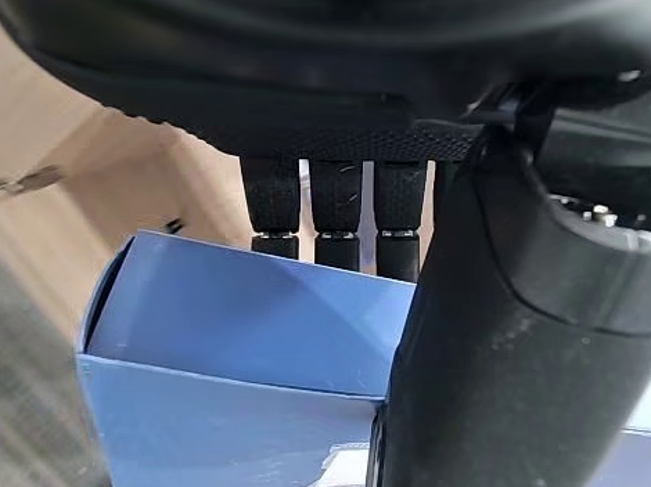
need distance point (486, 127) to point (522, 418)
[centimetres] Roughly is fine.
4 centimetres
How much is the distance from point (502, 458) to point (596, 403), in centimetres? Roughly is fine.
2 centimetres
Which has the lower depth value, point (94, 116) or point (486, 127)?
point (486, 127)
Is point (502, 458) nearer the camera than point (370, 341), or is it the reverse?
point (502, 458)
